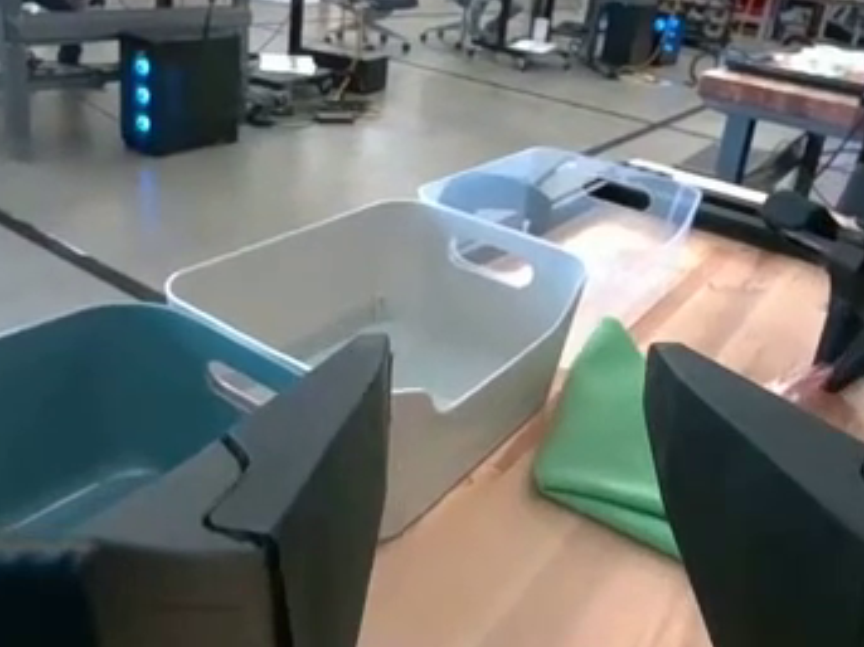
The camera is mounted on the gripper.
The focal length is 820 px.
Question: Find the depth of the green cloth near [590, 469]. (in centimetres) Just the number.
Answer: 38.6

Question: Teleop check — nudging the hand 52 cm forward, would it still be short of the white bin near [361, 275]?
Answer: No.

Question: Tell me how to nudge the arm so it's aiming right at the green cloth near [590, 469]. (in centimetres) Just the number. Use signs: + is right and up.
Answer: (5.6, -17.5)

Question: Is it a move to the right to line the TCP up with the white bin near [361, 275]?
Answer: No.

